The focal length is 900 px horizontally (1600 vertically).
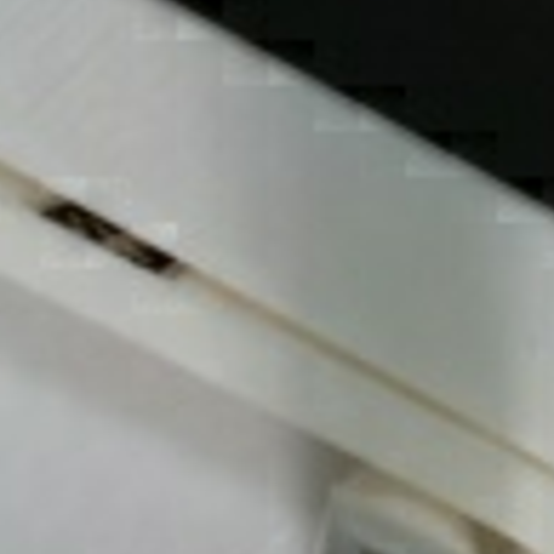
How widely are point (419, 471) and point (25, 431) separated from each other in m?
0.075

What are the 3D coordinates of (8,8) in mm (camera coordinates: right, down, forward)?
(-39, -22, 138)

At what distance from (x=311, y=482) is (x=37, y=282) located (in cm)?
5.1

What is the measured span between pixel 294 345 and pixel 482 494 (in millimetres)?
31

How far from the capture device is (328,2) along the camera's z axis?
15.9 cm

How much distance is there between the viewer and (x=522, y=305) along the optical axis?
0.430 feet

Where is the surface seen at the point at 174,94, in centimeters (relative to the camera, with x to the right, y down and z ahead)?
(-1.5, -1.5, 13.6)

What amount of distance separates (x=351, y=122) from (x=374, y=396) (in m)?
0.023

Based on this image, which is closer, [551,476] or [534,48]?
[551,476]

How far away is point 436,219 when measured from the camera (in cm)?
13.2

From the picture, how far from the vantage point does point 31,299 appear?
0.167m

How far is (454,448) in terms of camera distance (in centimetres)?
13.4

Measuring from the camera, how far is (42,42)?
0.453 ft

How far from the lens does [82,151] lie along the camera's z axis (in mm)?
139

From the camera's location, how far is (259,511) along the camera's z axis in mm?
164

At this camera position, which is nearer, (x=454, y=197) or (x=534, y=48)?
(x=454, y=197)

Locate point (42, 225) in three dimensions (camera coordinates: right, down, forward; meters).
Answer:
(-0.035, -0.004, 0.140)

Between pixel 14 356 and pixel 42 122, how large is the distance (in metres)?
0.038

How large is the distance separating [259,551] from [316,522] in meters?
0.011

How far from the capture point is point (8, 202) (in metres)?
0.141

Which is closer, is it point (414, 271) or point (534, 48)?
point (414, 271)
